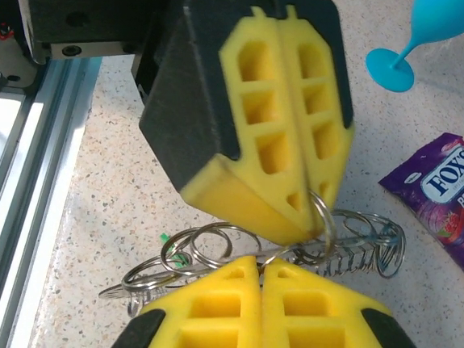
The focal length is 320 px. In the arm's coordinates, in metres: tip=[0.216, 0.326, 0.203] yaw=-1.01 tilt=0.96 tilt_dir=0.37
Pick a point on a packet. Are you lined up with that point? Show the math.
Packet: pixel (457, 196)
Spot straight below the gripper: (200, 302)
Gap right in the image ≈ 0.260 m
Gap up in the image ≈ 0.102 m
Image right, in the arm's axes = (cos(yaw), sin(yaw)) = (cos(-1.01), sin(-1.01)) = (0.532, -0.847)
Image up, in the arm's axes = (-sin(yaw), cos(yaw)) = (0.847, 0.532)
Move = gap right × image right + gap up × image up = 0.260 × (0.532, -0.847) + 0.102 × (0.847, 0.532) = (0.225, -0.166) m
Target = tip + move = (0.216, 0.326) + (0.225, -0.166) = (0.441, 0.160) m
Distance to move = √(0.225² + (-0.166)²) = 0.280 m
Lined up (within 0.02 m)? 0.280 ≥ 0.02, so no
